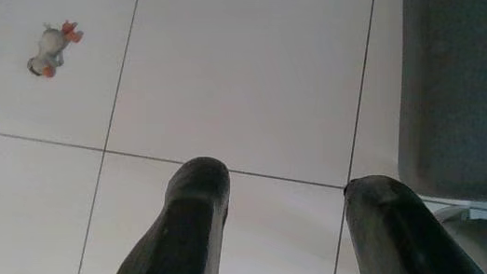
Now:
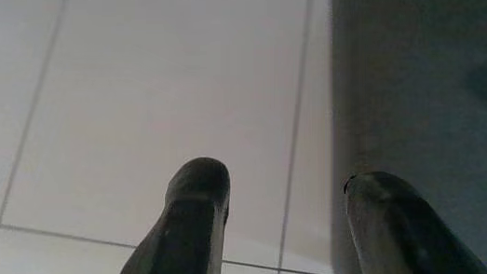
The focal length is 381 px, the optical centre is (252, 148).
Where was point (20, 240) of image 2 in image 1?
[123, 163]
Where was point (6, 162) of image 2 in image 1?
[107, 99]
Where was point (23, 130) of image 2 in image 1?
[119, 70]
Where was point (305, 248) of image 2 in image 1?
[368, 170]
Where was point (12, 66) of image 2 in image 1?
[105, 15]
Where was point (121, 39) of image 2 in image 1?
out of view
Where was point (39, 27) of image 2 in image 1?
out of view
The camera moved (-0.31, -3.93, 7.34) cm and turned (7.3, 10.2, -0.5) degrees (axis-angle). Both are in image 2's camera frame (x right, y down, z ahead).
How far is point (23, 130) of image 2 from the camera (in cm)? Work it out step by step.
Same point in image 1: (119, 70)
Lens distortion: small
Without the rotation = (119, 70) rotated by (-7.3, -10.2, 0.5) degrees = (41, 114)
Shift in x = 41 - 23 = 18 px
Pixels from centre = 41 - 252 = -211 px
Depth = (focal length * move right - pixels from centre * move ahead) / shift = (381 * (-0.31) - (-211) * 7.34) / 18 = (-118.11 - (-1548.74)) / 18 = 1430.63 / 18 = 79.5 cm
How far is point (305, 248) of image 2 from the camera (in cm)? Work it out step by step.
Same point in image 1: (368, 170)
Lens distortion: small
Without the rotation = (368, 170) rotated by (-7.3, -10.2, 0.5) degrees = (298, 218)
Shift in y = 218 - 248 = -30 px
Pixels from centre = 218 - 148 = 70 px
Depth = (focal length * move down - pixels from centre * move ahead) / shift = (381 * (-3.93) - 70 * 7.34) / (-30) = (-1497.33 - 513.8) / (-30) = -2011.13 / (-30) = 67.0 cm
